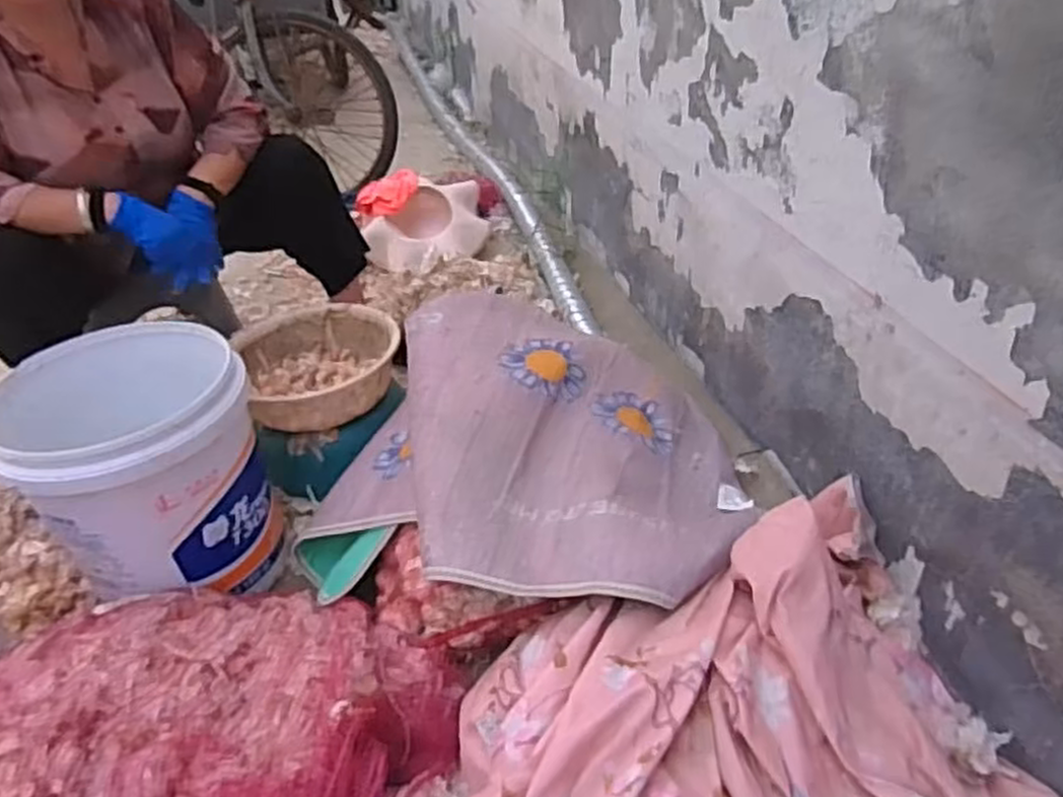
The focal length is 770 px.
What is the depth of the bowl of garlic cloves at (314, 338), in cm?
143.8
